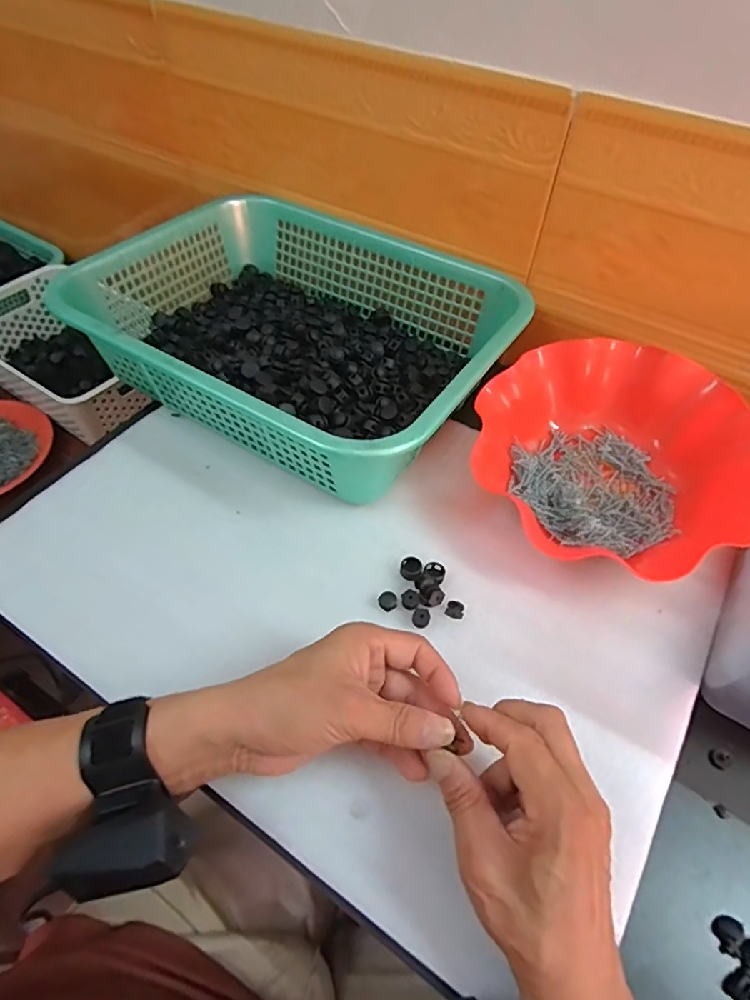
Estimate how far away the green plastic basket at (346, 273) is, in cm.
53.4
